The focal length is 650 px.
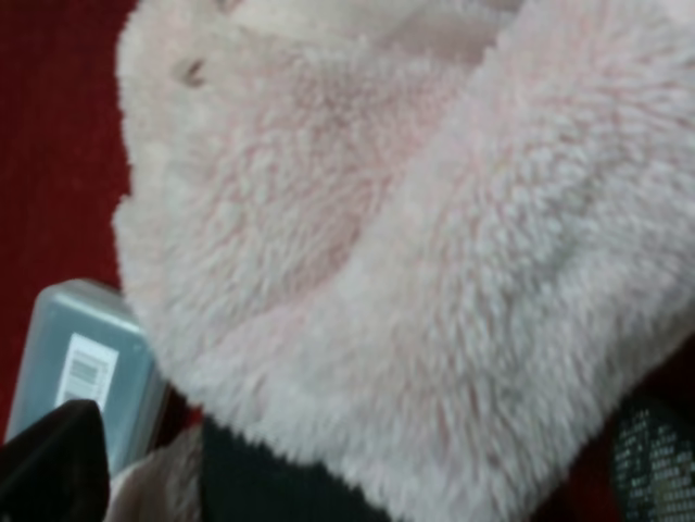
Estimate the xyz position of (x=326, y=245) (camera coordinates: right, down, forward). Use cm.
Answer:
(-0.2, -0.2, 7.7)

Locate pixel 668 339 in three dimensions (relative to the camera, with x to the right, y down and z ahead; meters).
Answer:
(0.039, 0.009, 0.080)

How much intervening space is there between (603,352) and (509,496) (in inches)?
0.82

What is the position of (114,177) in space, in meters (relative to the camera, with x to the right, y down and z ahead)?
(-0.057, -0.022, 0.164)

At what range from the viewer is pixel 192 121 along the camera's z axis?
0.079m

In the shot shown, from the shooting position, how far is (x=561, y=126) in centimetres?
6.5

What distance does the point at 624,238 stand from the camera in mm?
68

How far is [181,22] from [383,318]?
0.046 metres

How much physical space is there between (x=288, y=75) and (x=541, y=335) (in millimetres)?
41

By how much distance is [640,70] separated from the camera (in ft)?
0.209

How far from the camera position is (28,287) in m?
0.174

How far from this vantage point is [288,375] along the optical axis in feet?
0.259

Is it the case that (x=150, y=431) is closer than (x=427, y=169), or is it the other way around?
(x=427, y=169)

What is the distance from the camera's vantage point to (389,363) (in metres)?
0.072

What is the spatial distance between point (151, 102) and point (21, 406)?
103mm

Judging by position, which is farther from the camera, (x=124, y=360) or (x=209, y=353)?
(x=124, y=360)

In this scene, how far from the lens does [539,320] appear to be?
0.072m

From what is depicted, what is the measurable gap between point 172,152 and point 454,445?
49 millimetres

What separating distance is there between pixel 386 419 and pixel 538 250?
0.026 m

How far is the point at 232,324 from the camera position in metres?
0.082

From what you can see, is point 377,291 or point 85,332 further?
point 85,332
